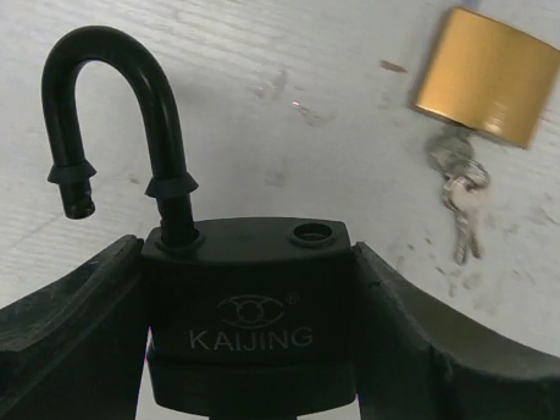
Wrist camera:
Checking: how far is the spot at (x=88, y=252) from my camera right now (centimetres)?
23
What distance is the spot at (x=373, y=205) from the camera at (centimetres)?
25
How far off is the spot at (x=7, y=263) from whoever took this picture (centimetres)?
23
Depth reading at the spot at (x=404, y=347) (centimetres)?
8
